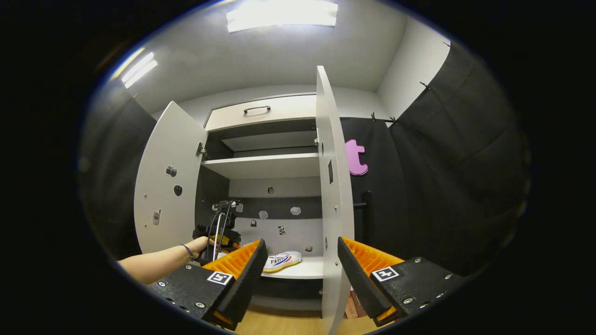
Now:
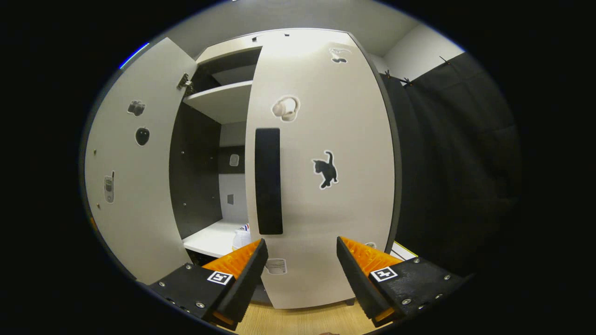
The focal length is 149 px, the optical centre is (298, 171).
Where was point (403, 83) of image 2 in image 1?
[389, 123]
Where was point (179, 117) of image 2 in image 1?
[200, 176]
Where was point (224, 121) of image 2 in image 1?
[232, 177]
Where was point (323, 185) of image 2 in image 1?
[280, 234]
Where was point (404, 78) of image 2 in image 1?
[390, 118]
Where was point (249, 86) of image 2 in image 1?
[247, 160]
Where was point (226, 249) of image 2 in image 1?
hidden
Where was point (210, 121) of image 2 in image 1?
[221, 177]
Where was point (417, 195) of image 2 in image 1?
[405, 232]
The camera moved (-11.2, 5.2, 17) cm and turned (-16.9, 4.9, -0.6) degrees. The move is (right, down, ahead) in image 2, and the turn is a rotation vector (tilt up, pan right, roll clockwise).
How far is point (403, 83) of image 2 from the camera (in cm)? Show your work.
Same point in image 1: (389, 123)
Lens distortion: too large to triangulate
Estimated depth ≈ 76.0 cm
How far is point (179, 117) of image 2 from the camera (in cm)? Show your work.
Same point in image 1: (200, 176)
Lens distortion: too large to triangulate
Estimated depth ≈ 31.1 cm
